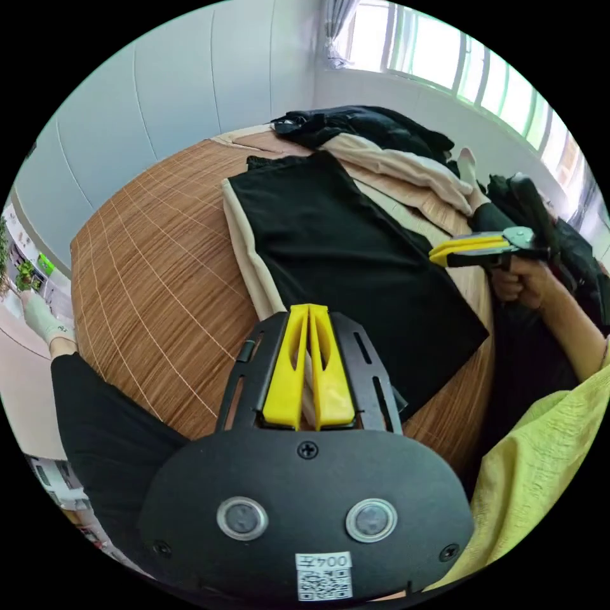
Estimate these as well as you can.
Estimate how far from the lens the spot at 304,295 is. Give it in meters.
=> The camera sees the spot at 304,295 at a depth of 0.243 m.
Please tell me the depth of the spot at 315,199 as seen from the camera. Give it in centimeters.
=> The spot at 315,199 is at a depth of 31.7 cm.
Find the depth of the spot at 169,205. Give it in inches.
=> The spot at 169,205 has a depth from the camera of 14.0 in.
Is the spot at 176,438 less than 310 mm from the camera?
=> yes
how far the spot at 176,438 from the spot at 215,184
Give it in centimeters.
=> The distance of the spot at 176,438 from the spot at 215,184 is about 58.1 cm.
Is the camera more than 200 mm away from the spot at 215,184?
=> yes
